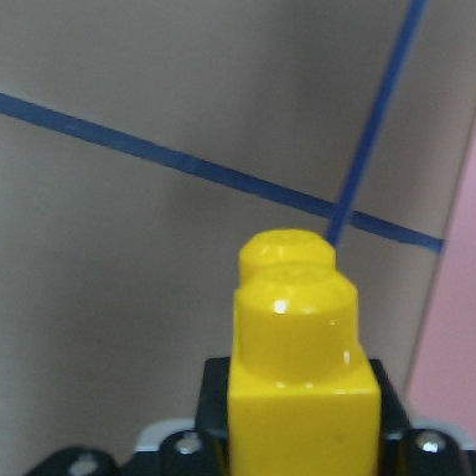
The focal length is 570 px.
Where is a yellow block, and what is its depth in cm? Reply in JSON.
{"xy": [305, 394], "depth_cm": 12.4}
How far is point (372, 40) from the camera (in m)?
0.343
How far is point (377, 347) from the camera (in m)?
0.365
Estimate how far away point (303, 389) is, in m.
0.125
